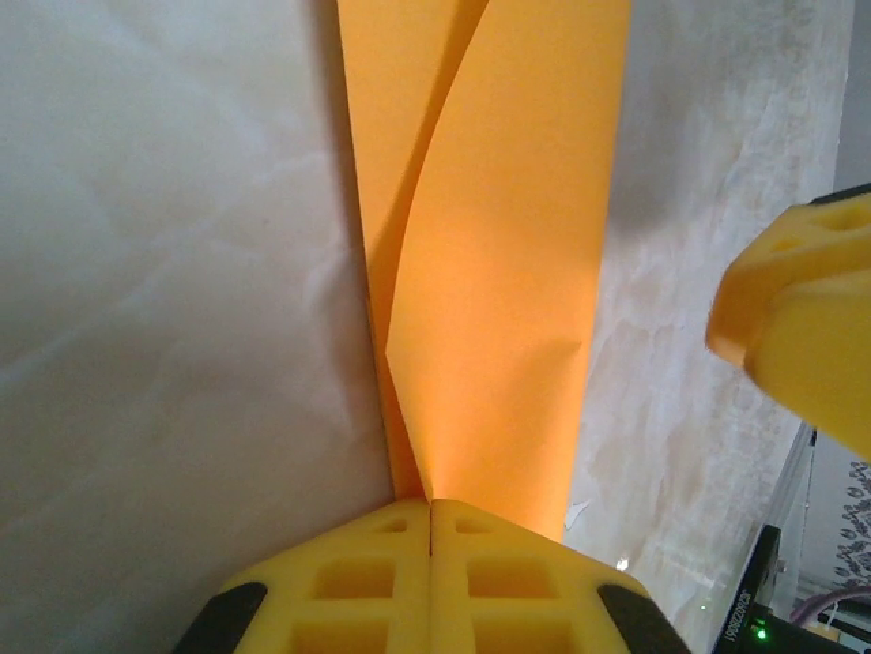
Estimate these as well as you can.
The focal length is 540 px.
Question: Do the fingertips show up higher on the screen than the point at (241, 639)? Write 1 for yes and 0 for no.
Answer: 1.

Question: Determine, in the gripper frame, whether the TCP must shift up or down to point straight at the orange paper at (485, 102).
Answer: It's up in the gripper's frame.

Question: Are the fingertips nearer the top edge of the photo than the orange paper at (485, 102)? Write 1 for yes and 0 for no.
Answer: 0.

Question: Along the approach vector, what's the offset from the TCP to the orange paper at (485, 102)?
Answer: The orange paper at (485, 102) is 2.8 cm ahead.

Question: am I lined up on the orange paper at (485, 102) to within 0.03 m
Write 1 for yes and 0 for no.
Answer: 0

